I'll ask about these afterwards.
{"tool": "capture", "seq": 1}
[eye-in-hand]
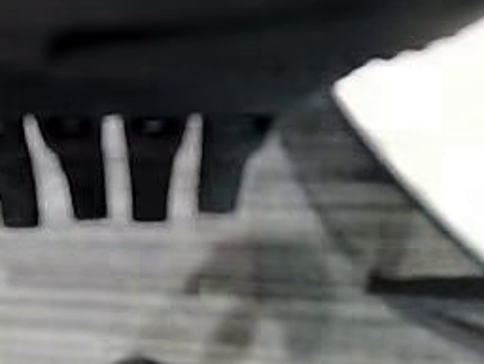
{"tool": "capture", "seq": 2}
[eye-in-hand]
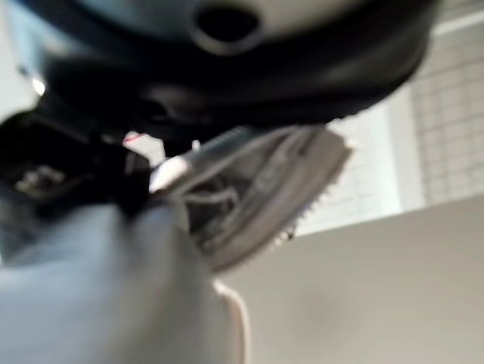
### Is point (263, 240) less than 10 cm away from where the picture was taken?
Yes

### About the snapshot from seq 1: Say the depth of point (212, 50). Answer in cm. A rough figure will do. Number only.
7

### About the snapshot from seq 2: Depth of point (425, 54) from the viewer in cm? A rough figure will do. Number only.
5

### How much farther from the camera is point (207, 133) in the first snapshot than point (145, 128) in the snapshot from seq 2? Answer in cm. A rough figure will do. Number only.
5

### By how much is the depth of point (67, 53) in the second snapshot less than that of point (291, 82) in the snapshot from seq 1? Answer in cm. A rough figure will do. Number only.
3

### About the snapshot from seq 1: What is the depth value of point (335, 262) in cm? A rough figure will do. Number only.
60

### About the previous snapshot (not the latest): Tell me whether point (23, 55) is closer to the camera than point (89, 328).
Yes

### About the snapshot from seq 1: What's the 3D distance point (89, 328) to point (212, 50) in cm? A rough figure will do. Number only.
59

